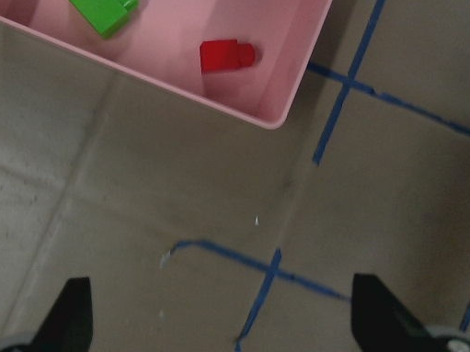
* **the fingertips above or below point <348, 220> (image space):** below
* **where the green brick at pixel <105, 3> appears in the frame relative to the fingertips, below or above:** above
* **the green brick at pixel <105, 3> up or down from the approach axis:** up
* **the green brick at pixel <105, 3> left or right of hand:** left
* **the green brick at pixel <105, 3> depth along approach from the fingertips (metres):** 0.307
